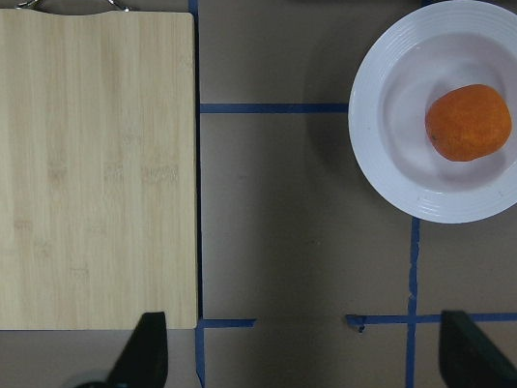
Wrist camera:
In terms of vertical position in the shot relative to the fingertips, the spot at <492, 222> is further up.
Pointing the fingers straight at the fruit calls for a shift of 6.8 in right and 2.5 in up.
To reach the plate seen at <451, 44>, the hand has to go right.
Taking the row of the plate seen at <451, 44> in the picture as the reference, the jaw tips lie below it.
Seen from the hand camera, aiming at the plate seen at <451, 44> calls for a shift up.
